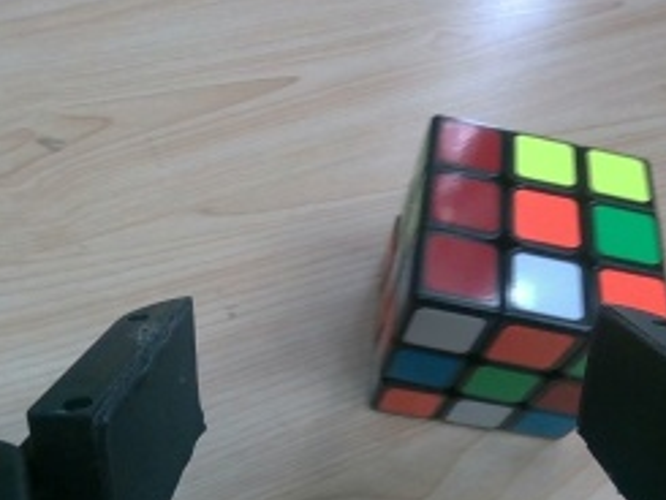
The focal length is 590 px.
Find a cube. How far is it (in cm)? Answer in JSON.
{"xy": [526, 229], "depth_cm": 13.0}
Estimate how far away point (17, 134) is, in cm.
20.0
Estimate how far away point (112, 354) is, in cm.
7.9
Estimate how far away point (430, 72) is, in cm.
24.2
